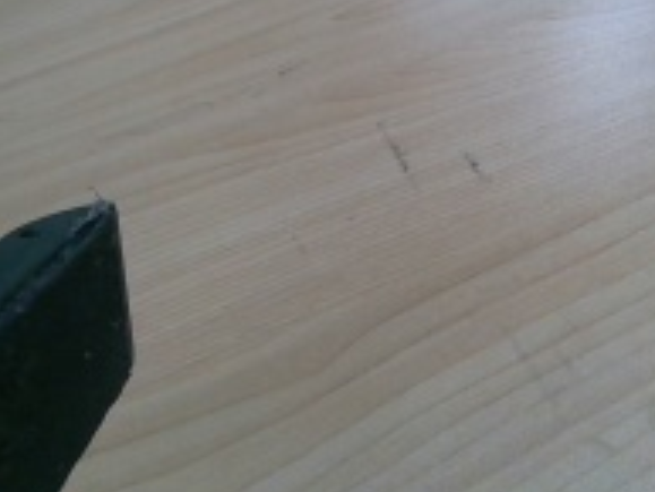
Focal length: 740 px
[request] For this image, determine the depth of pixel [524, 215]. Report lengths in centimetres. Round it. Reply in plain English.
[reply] About 23 centimeters from the camera.
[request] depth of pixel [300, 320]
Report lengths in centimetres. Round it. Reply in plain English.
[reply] About 22 centimeters.
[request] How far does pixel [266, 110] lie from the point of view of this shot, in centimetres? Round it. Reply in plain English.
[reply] 29 centimeters, roughly.
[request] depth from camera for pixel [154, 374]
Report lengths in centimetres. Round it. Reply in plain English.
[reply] Close to 22 centimeters.
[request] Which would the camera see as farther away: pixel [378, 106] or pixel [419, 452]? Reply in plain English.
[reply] Looks like pixel [378, 106].
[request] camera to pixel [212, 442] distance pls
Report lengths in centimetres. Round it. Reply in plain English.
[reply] About 20 centimeters.
